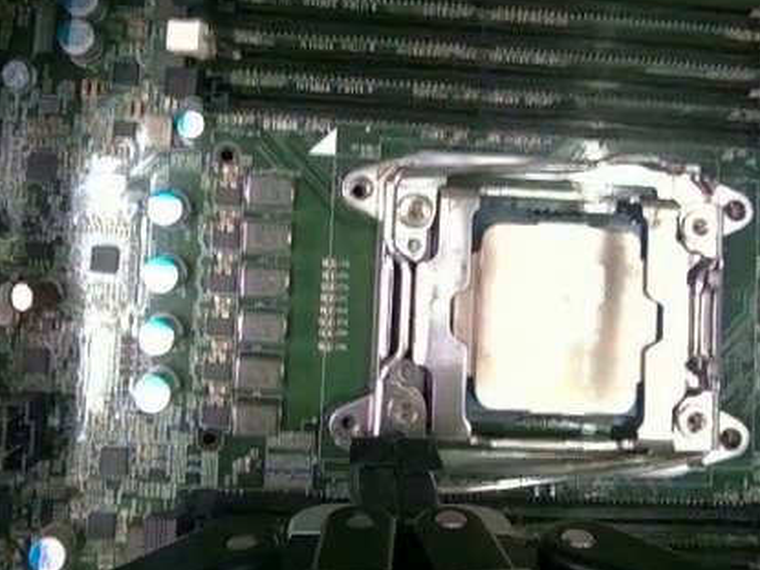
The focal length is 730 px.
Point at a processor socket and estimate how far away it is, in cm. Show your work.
Position in the image: (546, 308)
Edge pixels: (376, 312), (718, 325)
Apparent size = sqrt((718 - 376)**2 + (325 - 312)**2) = 342 px
Physical size ~ 8.4 cm
Depth = focal length * physical size / apparent size = 730 * 8.4 / 342 = 17.9 cm
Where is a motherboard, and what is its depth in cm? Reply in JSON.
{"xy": [259, 198], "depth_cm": 16.9}
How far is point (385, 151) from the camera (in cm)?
17.8
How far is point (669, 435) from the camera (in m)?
0.173
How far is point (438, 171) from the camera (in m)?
0.176
